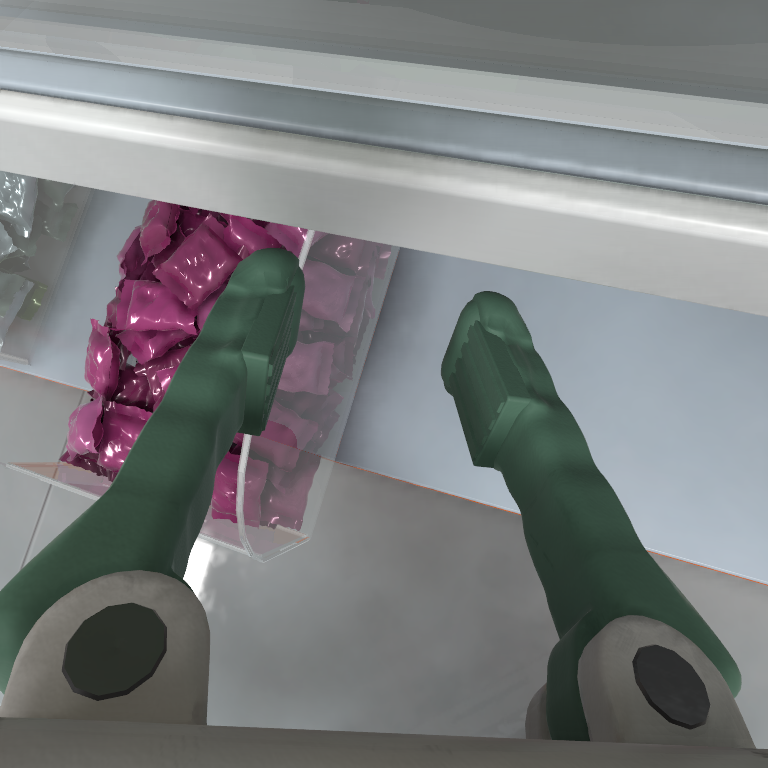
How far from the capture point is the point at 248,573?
0.737 meters

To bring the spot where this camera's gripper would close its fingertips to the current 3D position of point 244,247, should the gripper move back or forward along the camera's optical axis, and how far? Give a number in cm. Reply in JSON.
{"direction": "forward", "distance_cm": 19.3}

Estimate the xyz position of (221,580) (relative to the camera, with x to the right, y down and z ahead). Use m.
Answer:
(-0.238, 0.288, 0.741)

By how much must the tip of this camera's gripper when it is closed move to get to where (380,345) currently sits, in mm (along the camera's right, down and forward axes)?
(-1, -13, 249)

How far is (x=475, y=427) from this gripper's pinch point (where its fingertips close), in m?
0.039

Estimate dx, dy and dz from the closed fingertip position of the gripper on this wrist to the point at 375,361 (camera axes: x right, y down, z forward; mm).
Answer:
(-5, -1, 247)

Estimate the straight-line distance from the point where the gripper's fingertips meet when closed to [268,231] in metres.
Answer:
0.221

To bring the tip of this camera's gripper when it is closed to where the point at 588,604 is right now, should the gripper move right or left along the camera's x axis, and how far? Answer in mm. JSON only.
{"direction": "right", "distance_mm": 33}

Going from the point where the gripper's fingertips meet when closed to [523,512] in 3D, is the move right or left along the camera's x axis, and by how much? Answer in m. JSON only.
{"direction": "right", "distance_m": 0.030}

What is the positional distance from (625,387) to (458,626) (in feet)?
1.528

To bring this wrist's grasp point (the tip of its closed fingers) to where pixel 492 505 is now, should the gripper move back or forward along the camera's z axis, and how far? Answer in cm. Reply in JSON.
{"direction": "forward", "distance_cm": 21.7}

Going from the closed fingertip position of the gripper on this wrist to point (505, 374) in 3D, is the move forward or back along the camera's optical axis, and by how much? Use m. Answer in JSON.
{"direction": "back", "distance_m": 0.025}

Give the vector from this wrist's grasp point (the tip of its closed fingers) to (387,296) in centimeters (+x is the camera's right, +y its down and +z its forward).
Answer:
(0.4, -5.1, 25.5)

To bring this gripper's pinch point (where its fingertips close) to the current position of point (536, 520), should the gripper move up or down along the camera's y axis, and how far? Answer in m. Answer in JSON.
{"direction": "down", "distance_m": 0.042}

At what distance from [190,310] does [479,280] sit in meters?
0.206

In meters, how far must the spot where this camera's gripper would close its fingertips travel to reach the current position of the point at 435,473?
0.243

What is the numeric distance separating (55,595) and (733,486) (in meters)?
0.382

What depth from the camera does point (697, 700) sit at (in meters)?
0.061

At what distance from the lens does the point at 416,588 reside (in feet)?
2.285

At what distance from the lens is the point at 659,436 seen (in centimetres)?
34.2
